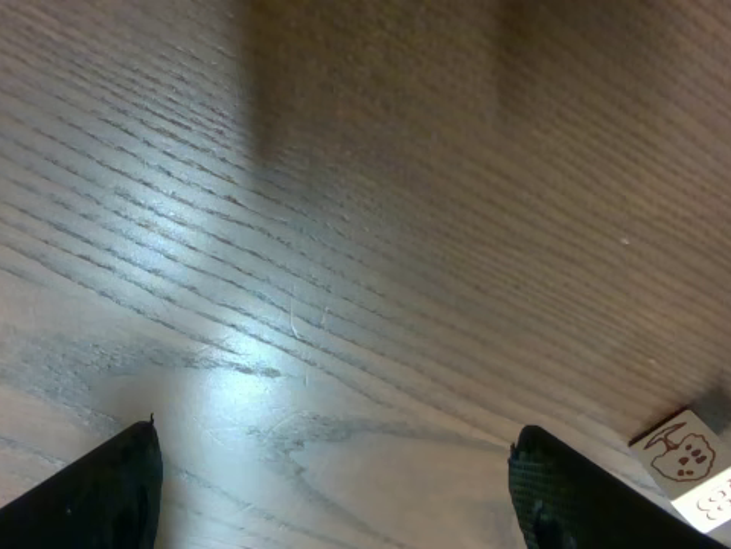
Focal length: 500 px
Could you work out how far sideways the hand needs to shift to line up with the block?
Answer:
Right by 142 millimeters
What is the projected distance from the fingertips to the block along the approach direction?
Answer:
64 millimeters
